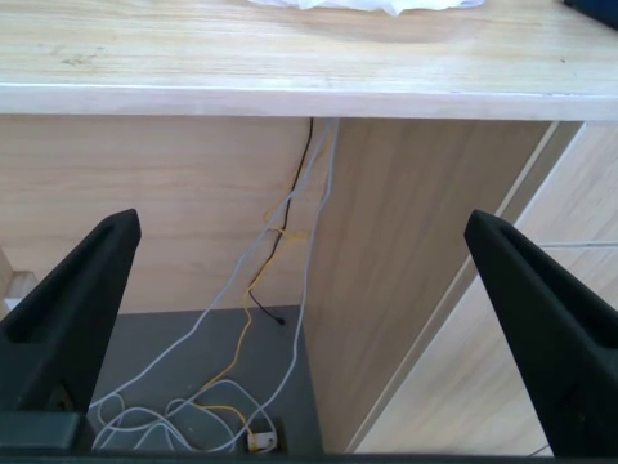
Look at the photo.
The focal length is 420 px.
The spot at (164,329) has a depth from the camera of 1161 millimetres.
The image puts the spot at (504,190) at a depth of 384 millimetres.
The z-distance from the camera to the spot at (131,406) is 1021 millimetres.
